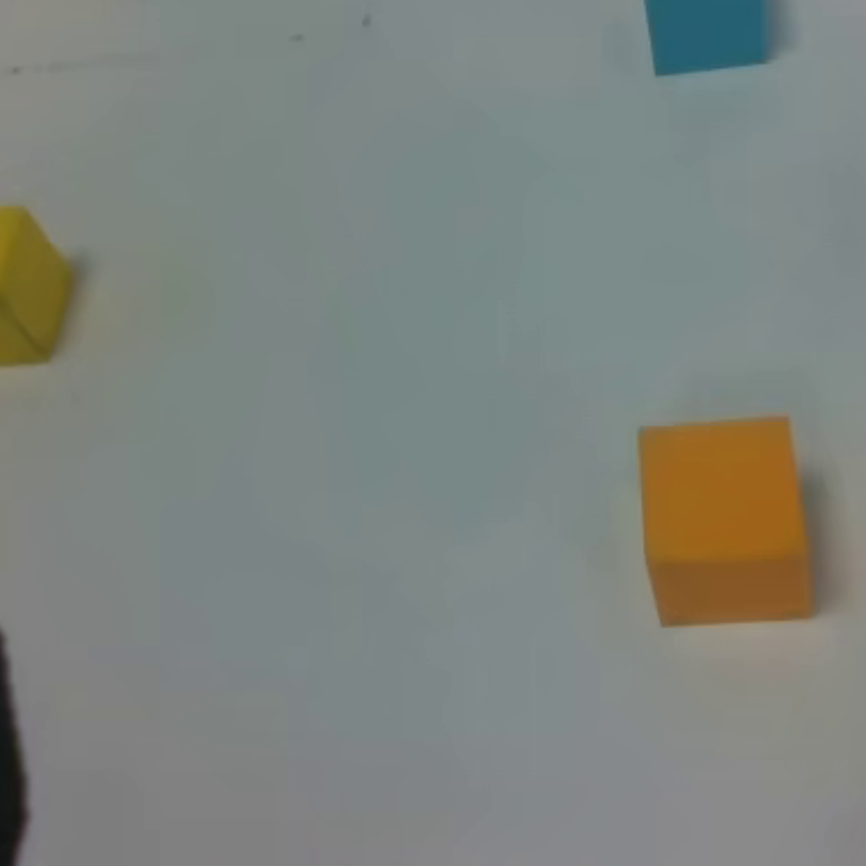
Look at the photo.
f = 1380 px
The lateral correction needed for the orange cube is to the right.
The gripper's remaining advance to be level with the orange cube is 8 inches.
